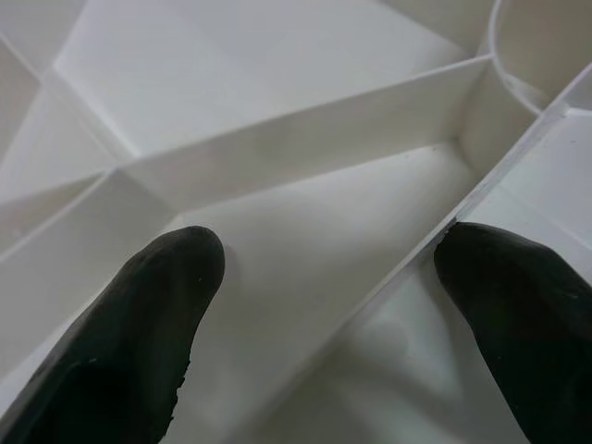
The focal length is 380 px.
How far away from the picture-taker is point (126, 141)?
13.9cm

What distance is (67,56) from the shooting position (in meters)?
0.16

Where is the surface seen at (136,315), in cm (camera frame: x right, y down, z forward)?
(-2.8, 1.6, 6.4)

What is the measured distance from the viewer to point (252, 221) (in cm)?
11.7

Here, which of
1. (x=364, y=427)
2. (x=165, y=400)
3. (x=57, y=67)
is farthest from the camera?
(x=57, y=67)

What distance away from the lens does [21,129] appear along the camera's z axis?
152mm

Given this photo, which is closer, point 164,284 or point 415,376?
point 164,284

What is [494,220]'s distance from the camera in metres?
0.10

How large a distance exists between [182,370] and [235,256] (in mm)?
44

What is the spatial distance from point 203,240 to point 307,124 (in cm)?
4.1

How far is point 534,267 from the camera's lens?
0.07 metres

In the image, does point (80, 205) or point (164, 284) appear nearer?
point (164, 284)

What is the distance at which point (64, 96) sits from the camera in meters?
0.16

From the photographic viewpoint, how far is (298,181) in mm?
121

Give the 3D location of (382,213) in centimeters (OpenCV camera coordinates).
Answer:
(2.4, -0.2, 11.2)

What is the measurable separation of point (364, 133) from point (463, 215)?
3.5 cm

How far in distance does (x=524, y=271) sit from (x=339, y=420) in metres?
0.06
